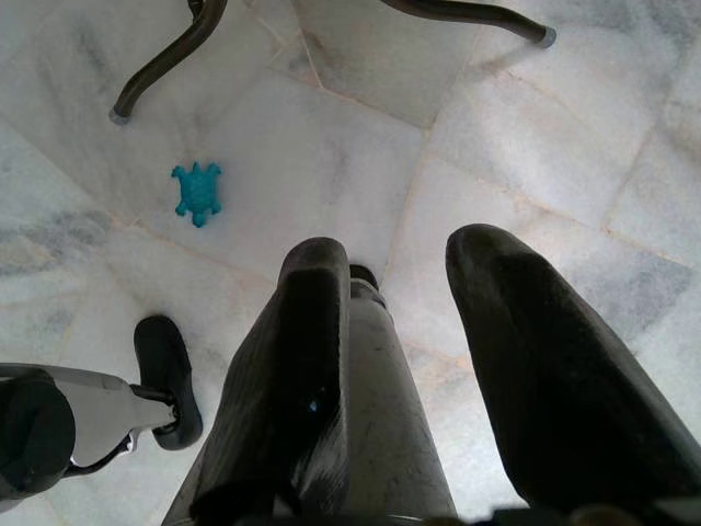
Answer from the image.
Q1. Please report the distance between the lens and the point at x=495, y=173.
A1. 62.6 cm

Q2. distance from camera to the point at x=153, y=271?
A2. 64.7 cm

Q3. Compute the depth of the point at x=656, y=353 in camera coordinates.
A3. 62.7 cm

